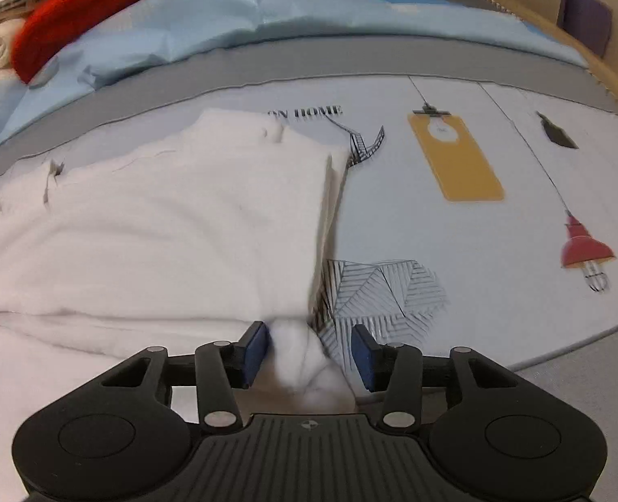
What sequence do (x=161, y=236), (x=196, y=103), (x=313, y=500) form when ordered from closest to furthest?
(x=313, y=500) → (x=161, y=236) → (x=196, y=103)

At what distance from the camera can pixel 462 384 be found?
0.067m

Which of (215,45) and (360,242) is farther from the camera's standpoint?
(215,45)

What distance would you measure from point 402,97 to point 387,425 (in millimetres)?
305

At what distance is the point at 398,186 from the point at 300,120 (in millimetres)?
113

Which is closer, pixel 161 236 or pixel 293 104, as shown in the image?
pixel 161 236

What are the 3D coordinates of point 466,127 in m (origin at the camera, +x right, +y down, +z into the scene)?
(0.149, -0.119, 0.245)

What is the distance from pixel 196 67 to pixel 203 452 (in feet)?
1.505

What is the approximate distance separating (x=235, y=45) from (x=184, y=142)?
25.9 cm

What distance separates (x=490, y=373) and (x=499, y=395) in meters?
0.017

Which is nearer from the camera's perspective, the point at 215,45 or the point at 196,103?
the point at 196,103

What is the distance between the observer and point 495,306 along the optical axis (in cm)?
15.5

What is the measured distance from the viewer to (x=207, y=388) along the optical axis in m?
0.070

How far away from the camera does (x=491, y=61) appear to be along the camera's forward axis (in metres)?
0.344

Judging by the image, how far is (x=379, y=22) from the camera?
0.368m

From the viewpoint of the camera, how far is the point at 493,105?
0.884 ft

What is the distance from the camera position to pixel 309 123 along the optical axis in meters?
0.253

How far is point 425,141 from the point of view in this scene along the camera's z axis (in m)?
0.233

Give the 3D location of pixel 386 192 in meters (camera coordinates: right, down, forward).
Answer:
(0.054, -0.041, 0.205)

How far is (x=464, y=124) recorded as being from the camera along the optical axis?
0.248 meters

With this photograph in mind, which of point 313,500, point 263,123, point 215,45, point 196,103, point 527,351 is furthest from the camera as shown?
point 215,45

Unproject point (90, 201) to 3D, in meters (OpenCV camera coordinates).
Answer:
(-0.194, -0.047, 0.218)

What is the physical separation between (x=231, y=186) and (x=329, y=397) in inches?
5.92
